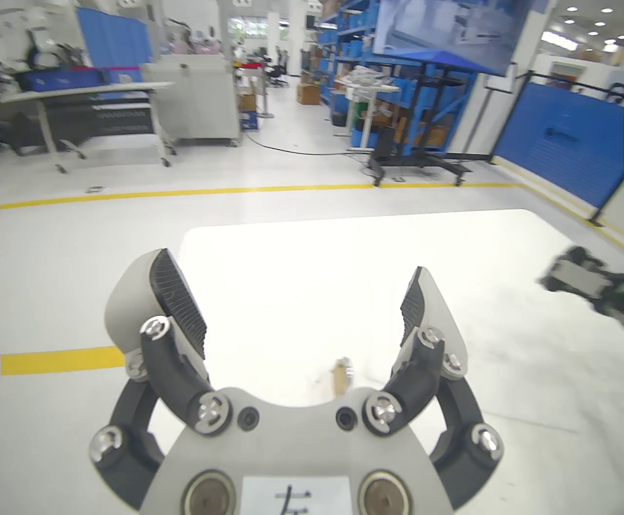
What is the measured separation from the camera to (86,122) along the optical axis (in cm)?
212.2

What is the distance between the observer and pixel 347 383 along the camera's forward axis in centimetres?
25.9

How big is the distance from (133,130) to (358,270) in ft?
9.435

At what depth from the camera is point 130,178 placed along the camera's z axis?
2132 millimetres

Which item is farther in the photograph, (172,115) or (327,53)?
(327,53)

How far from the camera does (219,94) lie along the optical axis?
99.37 inches

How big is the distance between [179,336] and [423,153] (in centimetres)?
332.3

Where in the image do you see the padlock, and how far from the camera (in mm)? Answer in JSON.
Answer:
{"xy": [340, 377], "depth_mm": 274}

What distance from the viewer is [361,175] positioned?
2.522m

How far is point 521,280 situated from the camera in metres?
0.453

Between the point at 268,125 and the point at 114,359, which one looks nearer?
the point at 114,359

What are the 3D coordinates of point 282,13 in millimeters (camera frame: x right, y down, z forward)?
(-490, -5625, 5009)

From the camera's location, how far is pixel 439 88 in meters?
2.140

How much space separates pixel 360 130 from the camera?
121.15 inches

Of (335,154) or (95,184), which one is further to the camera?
(335,154)

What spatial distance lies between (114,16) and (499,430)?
16.019 ft

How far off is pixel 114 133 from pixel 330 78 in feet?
14.402

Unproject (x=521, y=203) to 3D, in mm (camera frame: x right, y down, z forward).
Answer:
(2274, -573, 2301)
